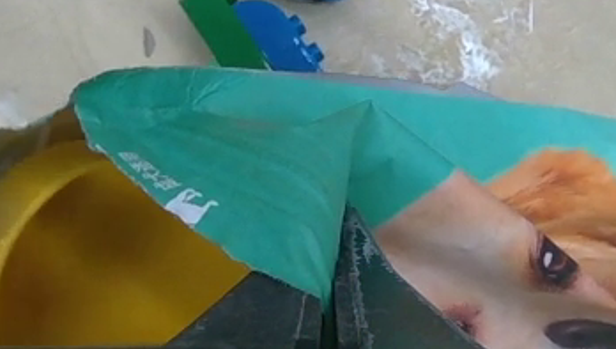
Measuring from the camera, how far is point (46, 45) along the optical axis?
0.392 metres

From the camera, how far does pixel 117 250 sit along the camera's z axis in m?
0.193

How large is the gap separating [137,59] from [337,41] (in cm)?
10.2

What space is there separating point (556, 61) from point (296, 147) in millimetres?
286

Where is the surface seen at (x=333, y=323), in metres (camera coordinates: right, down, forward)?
(0.003, 0.018, 0.095)

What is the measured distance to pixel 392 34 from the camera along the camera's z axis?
39.1 cm

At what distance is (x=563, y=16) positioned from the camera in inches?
15.34

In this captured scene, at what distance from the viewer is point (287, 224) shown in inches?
4.66

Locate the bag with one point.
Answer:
(563, 225)

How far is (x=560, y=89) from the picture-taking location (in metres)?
0.394

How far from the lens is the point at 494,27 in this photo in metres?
0.391

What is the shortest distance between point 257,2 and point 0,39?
0.452 ft

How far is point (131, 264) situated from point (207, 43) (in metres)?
0.186

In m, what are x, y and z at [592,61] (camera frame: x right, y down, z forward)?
(0.148, -0.059, 0.393)

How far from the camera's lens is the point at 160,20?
1.281 ft
